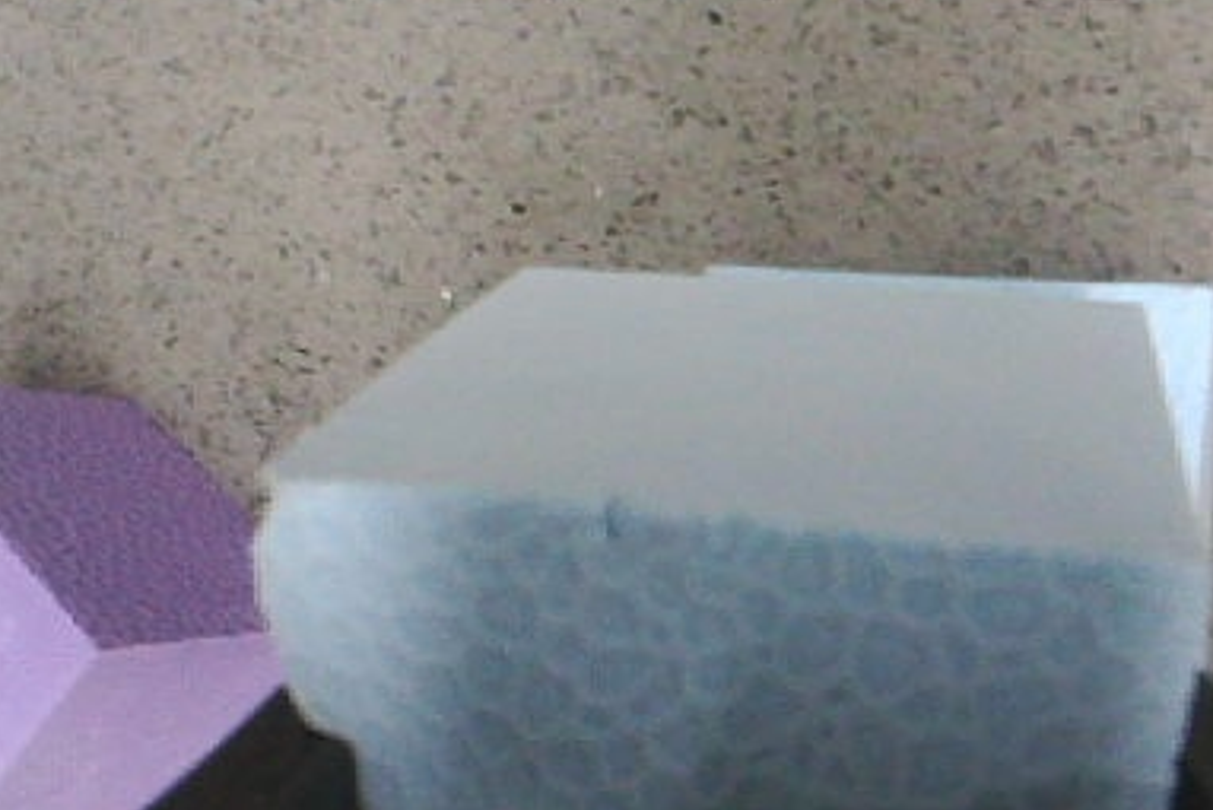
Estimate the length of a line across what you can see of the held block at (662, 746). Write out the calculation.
Actual size ≈ 5.0 cm
Opposite edges: (350, 746), (1182, 746)
Size in pixels = 1182 - 350 = 832 px
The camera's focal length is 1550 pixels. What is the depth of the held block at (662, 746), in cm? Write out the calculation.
Depth = focal length * actual size / size in pixels = 1550 * 5.0 / 832 = 9.3 cm
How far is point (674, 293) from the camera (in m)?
0.136
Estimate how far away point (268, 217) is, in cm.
28.1
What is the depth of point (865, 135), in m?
0.247
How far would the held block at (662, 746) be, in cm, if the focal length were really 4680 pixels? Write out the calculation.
Depth = focal length * actual size / size in pixels = 4680 * 5.0 / 832 = 28.1 cm
